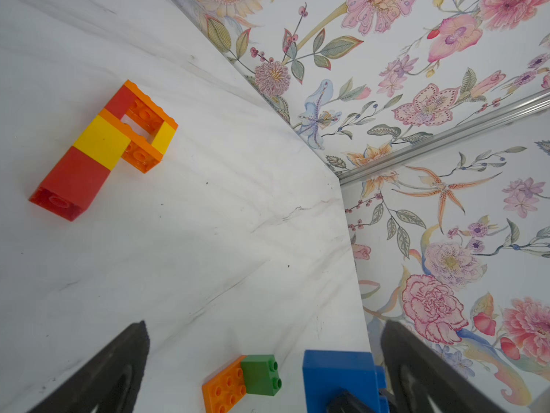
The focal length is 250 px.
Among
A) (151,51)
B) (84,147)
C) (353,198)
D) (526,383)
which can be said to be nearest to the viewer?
(84,147)

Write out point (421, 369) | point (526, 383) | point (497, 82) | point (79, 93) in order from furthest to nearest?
point (497, 82) > point (526, 383) > point (79, 93) > point (421, 369)

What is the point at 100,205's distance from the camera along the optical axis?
0.217 meters

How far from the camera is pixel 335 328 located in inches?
20.45

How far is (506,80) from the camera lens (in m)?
0.614

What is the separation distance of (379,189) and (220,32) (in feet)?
2.130

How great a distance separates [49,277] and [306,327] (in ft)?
1.206

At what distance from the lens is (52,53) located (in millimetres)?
217

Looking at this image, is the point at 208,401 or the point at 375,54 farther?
the point at 375,54

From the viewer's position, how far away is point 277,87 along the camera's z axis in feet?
1.914

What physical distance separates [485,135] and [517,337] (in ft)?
1.584

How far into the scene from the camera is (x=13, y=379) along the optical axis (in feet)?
0.493

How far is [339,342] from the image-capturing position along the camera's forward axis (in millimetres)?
516

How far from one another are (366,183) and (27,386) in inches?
35.00

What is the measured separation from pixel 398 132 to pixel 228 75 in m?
0.541

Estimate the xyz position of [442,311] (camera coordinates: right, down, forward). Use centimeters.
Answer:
(42.0, 24.5, 64.1)

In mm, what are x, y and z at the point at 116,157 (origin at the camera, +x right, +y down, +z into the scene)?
(-139, -40, 209)

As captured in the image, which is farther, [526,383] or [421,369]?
[526,383]

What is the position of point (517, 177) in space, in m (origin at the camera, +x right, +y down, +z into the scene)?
(0.611, -0.070, 0.640)

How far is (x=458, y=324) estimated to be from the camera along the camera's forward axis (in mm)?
616

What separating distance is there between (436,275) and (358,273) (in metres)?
0.204

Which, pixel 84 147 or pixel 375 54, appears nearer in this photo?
pixel 84 147

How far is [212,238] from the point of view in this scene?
31.6 centimetres
